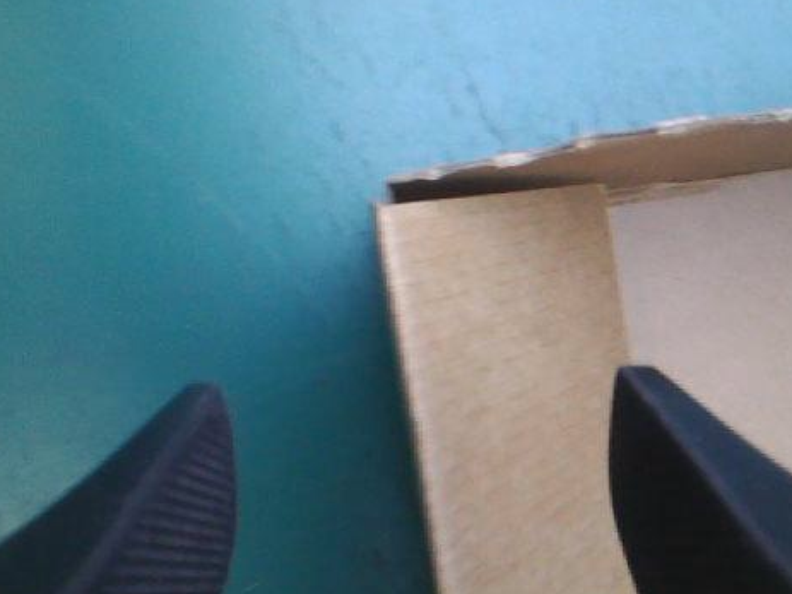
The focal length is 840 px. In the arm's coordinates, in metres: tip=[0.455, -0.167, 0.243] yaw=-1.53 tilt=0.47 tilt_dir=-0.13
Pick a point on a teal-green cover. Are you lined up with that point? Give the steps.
Teal-green cover: at (129, 103)
Where the gripper would land: (377, 358)
Error right in the picture: about -0.082 m
Error up in the picture: about 0.086 m
Picture right, in the arm's axes = (cos(yaw), sin(yaw)) = (cos(-1.53), sin(-1.53)) = (0.041, -0.999)
Picture up, in the arm's axes = (-sin(yaw), cos(yaw)) = (0.999, 0.041)
Move = error right * picture right + error up * picture up = -0.082 * (0.041, -0.999) + 0.086 * (0.999, 0.041) = (0.083, 0.085) m
Goal = tip + move = (0.455, -0.167) + (0.083, 0.085) = (0.538, -0.082) m
Distance to move = sqrt(0.083^2 + 0.085^2) = 0.119 m
Lined up (within 0.02 m)? 0.119 >= 0.02, so no
